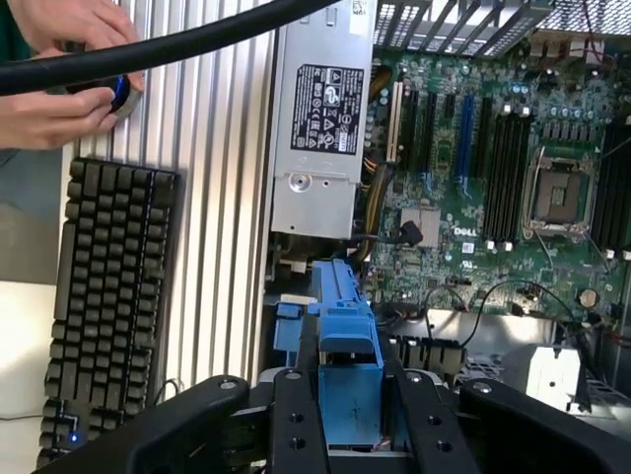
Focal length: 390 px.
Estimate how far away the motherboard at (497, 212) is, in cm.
45.0
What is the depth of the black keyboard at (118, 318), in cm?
46.8
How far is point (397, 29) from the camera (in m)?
0.383
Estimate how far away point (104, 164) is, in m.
0.450
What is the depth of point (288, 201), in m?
0.307
